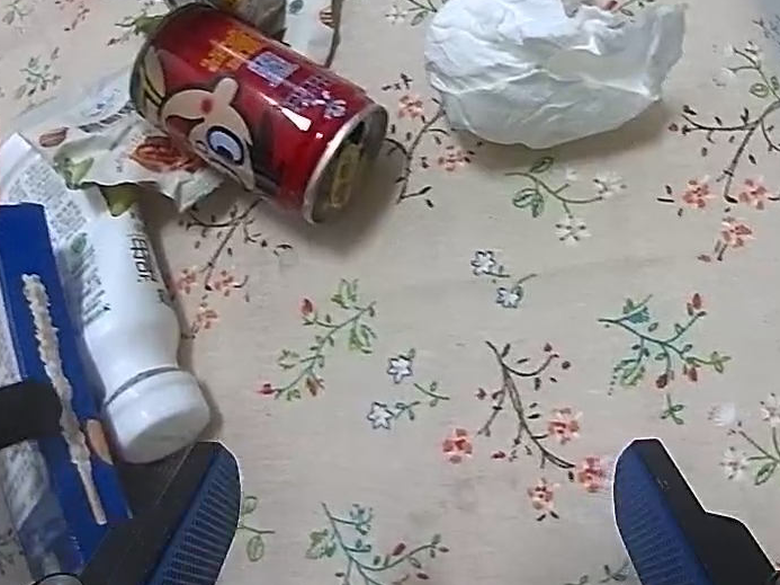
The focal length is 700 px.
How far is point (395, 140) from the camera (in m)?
0.260
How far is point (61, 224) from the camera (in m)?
0.270
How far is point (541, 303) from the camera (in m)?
0.229
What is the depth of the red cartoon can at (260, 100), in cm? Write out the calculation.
Real size ≈ 4.7 cm
Edges: (222, 169), (290, 47)
Size in the image = √((290 − 222)² + (169 − 47)²) = 140 px
Distance = focal length × real size / size in the image = 700 × 4.7 / 140 = 23.5 cm
